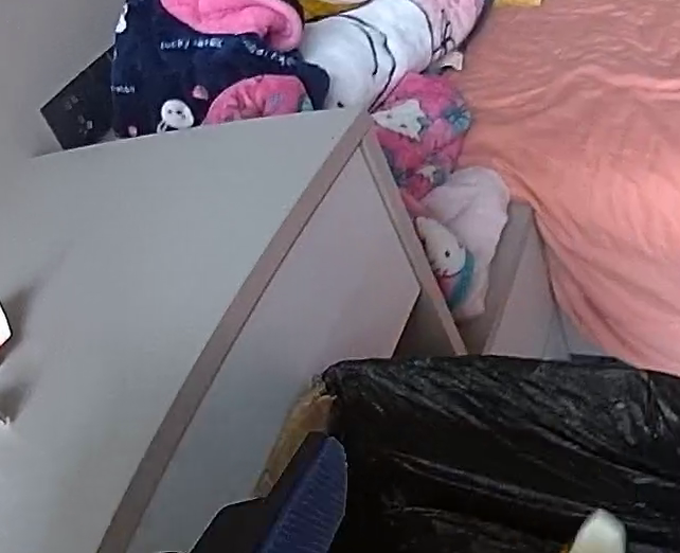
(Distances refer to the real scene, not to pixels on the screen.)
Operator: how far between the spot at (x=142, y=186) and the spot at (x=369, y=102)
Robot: Going straight from the spot at (x=142, y=186) to the spot at (x=369, y=102) covers 0.404 metres.
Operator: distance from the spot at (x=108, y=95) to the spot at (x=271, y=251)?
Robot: The real-world distance between the spot at (x=108, y=95) and the spot at (x=271, y=251) is approximately 0.559 metres.
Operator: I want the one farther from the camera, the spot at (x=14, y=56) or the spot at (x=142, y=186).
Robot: Out of the spot at (x=14, y=56) and the spot at (x=142, y=186), the one further from the camera is the spot at (x=14, y=56).
